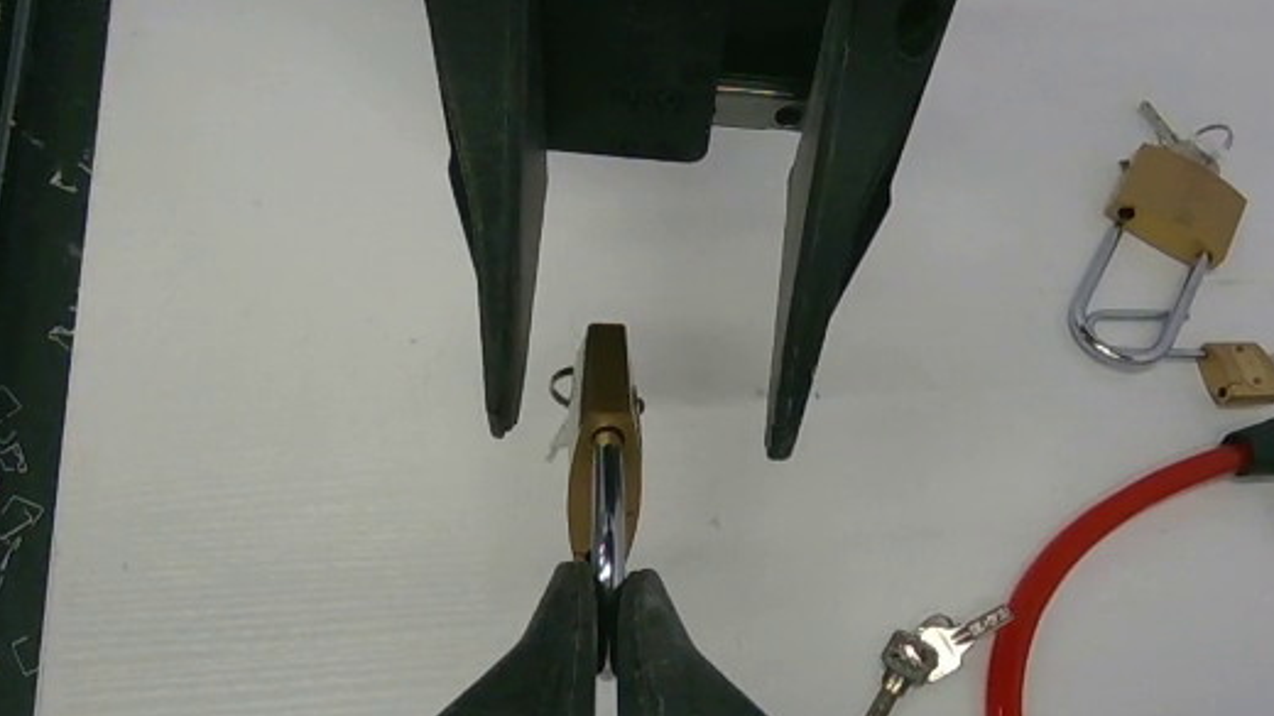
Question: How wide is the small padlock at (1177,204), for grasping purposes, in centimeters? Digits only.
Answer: 5.7

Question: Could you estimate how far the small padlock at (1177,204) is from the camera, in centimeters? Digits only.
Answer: 44.5

